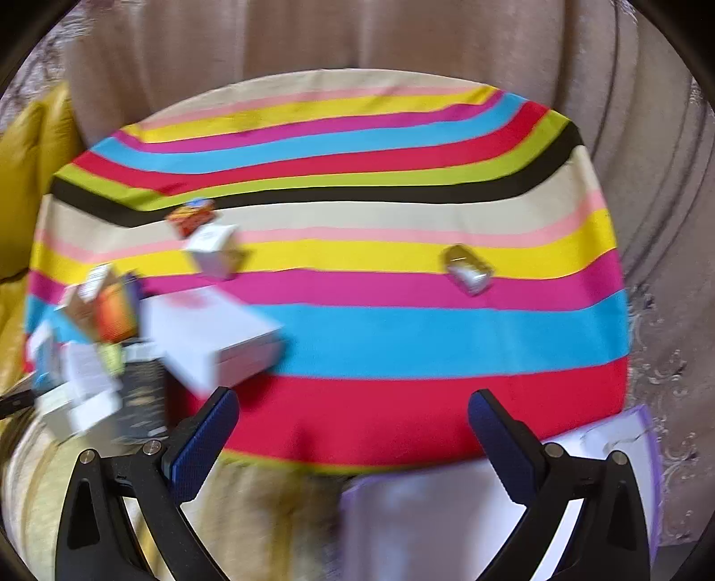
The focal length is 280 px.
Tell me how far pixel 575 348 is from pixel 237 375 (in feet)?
0.946

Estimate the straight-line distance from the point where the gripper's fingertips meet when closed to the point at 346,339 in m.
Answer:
0.087

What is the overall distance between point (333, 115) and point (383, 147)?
13.4 cm

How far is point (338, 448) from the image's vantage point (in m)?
0.165

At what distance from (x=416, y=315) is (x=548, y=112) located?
361 mm

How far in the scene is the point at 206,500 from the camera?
0.408 feet

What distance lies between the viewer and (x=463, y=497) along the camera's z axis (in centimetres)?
14.0

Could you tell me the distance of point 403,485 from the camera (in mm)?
148

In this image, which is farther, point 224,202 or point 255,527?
point 224,202

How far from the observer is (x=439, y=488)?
146 millimetres

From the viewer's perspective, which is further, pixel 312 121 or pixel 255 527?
pixel 312 121

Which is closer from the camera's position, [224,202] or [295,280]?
[295,280]

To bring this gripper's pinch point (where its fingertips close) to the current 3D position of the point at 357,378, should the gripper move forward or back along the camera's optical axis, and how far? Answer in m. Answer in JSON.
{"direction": "forward", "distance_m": 0.066}

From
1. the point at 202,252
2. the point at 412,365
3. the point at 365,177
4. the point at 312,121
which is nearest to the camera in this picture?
the point at 412,365

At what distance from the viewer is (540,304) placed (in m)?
0.229

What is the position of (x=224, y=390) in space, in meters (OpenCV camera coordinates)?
(-0.050, 0.032, 0.096)

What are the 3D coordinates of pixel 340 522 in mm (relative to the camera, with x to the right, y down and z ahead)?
(-8, 134, 135)

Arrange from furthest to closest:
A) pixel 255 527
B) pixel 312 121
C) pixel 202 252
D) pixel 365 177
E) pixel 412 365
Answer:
1. pixel 312 121
2. pixel 365 177
3. pixel 202 252
4. pixel 412 365
5. pixel 255 527

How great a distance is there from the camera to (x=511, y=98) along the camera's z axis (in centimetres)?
31.0

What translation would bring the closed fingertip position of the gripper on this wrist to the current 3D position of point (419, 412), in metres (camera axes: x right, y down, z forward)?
(0.045, 0.035, 0.049)

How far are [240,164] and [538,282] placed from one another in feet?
1.678

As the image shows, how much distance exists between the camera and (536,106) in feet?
0.843

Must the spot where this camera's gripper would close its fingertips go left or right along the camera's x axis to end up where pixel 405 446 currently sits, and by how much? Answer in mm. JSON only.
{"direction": "right", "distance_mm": 33}

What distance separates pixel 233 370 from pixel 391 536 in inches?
5.80

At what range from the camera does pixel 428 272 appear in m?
0.255

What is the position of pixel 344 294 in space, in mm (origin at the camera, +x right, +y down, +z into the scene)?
(-8, -13, 242)

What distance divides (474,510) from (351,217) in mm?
311
